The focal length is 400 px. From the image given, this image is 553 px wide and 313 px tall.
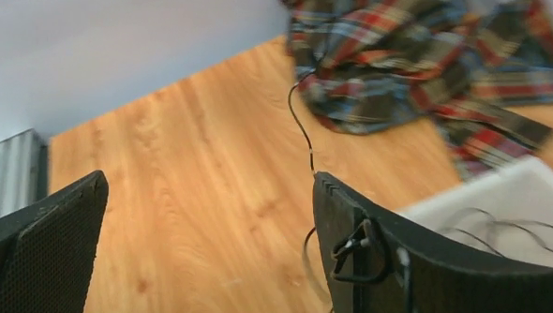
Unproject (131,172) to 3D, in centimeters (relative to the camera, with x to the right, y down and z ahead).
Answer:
(-21.1, 2.4, 57.0)

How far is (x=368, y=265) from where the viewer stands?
0.318 feet

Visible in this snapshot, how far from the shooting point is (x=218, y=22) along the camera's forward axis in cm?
69.9

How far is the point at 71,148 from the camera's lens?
2.067ft

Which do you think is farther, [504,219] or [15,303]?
[504,219]

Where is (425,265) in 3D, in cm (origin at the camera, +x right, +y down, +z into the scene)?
(2.4, 1.8, 7.2)

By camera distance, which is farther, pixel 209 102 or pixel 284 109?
pixel 209 102

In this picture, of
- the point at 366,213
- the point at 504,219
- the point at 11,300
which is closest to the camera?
the point at 11,300

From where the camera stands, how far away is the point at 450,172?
478 millimetres

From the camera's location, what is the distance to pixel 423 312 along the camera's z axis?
0.236ft

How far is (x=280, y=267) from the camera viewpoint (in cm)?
44.0

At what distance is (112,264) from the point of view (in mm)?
477

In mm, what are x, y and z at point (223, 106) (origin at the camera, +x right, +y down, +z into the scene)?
(-84, -79, 624)

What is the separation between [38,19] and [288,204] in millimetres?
468

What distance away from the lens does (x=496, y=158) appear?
46.2 cm

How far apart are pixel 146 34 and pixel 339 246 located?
633 millimetres

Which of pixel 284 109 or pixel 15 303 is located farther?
pixel 284 109

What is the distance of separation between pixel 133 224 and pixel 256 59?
34.3 centimetres

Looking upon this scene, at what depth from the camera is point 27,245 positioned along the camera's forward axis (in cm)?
8.3

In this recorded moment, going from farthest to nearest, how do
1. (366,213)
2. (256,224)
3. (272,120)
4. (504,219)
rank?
(272,120), (256,224), (504,219), (366,213)

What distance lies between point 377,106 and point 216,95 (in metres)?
0.256

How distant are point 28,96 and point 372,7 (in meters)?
0.580

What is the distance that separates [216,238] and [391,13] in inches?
15.49
